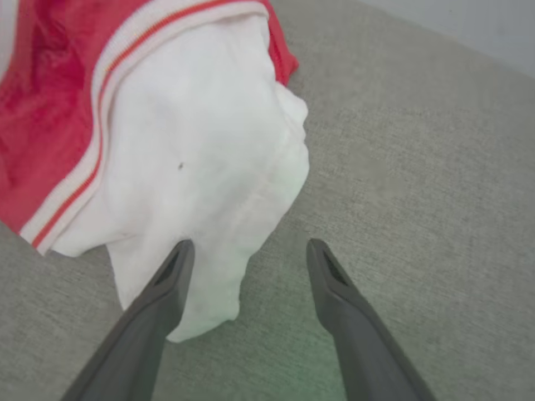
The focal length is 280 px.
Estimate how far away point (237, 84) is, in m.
0.099
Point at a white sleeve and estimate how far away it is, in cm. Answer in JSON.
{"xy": [207, 162], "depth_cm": 9.8}
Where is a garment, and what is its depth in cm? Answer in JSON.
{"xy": [36, 68], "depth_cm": 13.2}
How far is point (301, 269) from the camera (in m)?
0.142
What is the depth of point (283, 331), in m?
0.133
